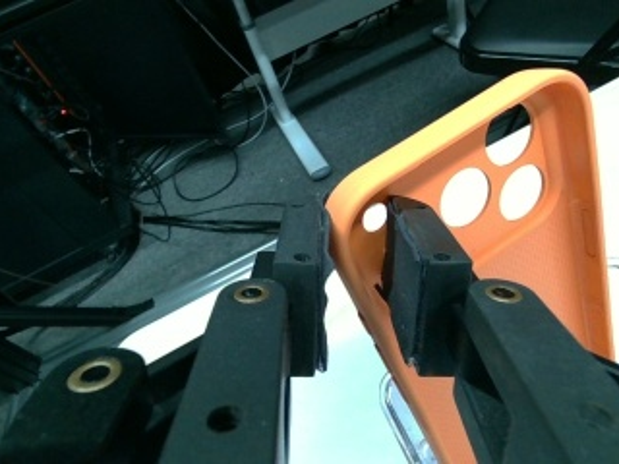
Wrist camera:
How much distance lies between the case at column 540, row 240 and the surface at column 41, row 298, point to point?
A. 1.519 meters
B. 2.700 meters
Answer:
A. 1.519 meters
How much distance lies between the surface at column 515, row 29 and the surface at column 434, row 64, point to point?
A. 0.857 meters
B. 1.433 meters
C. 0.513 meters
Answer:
A. 0.857 meters
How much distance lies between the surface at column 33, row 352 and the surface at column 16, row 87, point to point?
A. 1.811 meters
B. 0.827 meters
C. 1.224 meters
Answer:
B. 0.827 meters
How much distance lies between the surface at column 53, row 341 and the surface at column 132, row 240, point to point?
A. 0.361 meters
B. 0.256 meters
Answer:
A. 0.361 meters
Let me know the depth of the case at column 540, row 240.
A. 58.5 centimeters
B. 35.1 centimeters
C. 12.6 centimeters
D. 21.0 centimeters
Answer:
C. 12.6 centimeters
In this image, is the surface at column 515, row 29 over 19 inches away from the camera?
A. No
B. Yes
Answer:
B. Yes
